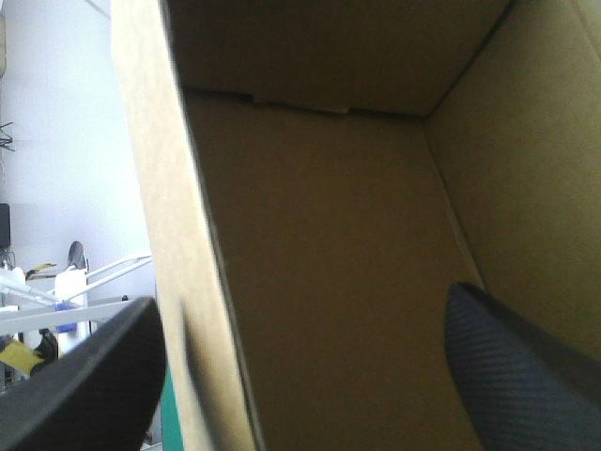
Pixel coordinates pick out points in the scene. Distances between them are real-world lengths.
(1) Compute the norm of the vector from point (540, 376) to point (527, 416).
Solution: Close to 1.0 cm.
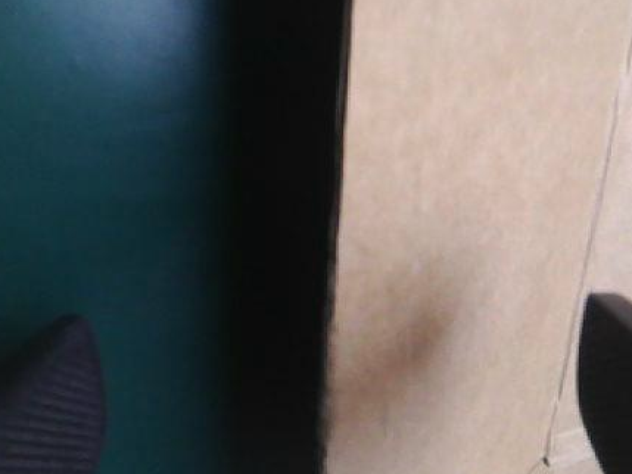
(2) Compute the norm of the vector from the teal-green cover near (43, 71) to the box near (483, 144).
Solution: Close to 7.4 cm.
